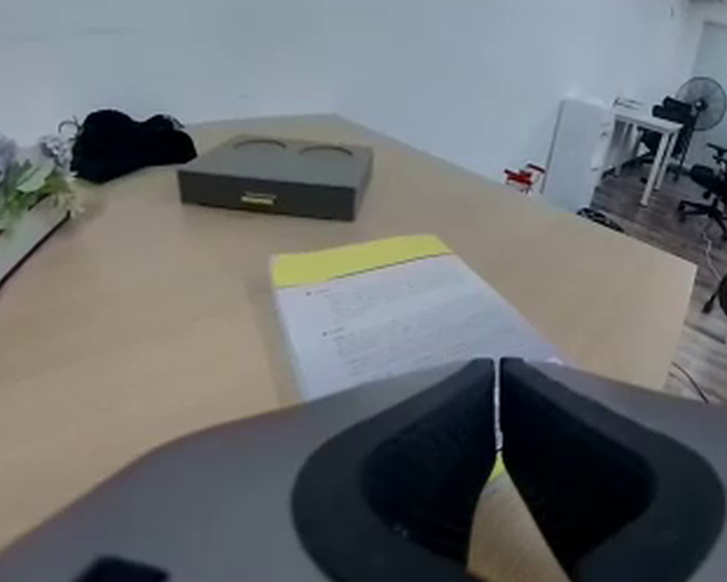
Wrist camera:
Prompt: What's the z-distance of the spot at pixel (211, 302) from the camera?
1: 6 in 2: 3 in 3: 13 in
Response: 3: 13 in

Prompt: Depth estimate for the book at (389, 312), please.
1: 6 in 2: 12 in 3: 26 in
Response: 2: 12 in

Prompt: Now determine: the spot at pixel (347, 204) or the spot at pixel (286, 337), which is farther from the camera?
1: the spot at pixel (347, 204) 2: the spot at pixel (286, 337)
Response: 1: the spot at pixel (347, 204)

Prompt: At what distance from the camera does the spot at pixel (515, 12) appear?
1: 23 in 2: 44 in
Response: 2: 44 in

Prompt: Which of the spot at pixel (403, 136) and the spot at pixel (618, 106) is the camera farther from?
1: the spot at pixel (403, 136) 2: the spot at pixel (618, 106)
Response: 2: the spot at pixel (618, 106)

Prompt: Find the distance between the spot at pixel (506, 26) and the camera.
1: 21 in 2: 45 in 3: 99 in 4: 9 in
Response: 2: 45 in

